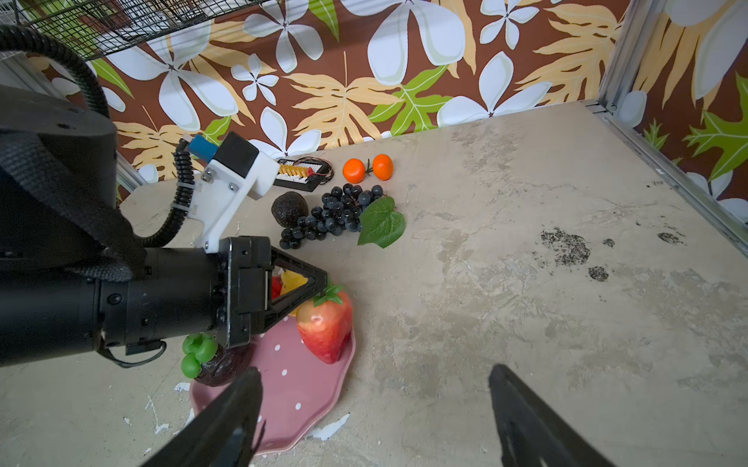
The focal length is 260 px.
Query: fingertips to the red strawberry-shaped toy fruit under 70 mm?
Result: no
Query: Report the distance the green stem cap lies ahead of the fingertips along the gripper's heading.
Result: 123 mm
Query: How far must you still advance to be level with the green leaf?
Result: 291 mm
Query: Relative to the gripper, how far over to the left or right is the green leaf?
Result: right 11 mm
